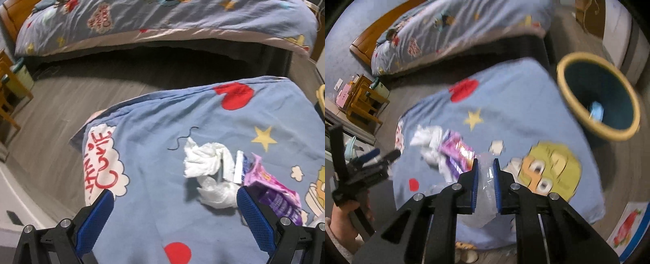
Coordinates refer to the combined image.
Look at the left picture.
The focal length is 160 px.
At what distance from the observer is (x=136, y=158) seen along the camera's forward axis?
231 millimetres

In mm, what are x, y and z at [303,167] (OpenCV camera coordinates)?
(251, 58, 188)

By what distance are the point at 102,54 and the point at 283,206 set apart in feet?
3.75

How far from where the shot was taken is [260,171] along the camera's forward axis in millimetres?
193

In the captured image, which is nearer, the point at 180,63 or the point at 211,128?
the point at 211,128

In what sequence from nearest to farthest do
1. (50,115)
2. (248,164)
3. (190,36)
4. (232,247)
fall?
1. (232,247)
2. (248,164)
3. (190,36)
4. (50,115)

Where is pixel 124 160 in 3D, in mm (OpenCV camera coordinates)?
(-58, 43, 228)

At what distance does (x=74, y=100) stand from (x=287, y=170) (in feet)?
2.84

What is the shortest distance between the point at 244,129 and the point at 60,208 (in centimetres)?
61.5

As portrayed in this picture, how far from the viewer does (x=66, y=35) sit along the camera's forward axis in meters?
0.63

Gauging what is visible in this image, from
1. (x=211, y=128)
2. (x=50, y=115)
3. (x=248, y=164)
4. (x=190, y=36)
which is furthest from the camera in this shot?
(x=50, y=115)

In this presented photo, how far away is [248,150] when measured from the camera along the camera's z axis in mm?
223

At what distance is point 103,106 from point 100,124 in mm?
405

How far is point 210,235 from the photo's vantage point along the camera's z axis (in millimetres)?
164

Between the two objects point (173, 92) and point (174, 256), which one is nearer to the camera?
point (174, 256)

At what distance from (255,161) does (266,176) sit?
0.03m

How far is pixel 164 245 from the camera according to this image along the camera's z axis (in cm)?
16.0

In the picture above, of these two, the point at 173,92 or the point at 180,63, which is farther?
the point at 180,63

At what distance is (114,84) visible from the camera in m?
0.71

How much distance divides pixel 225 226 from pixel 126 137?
0.20 m

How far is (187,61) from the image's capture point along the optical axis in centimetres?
73.4

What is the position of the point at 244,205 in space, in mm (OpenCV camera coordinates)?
(56, 49, 86)

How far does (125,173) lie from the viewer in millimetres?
218
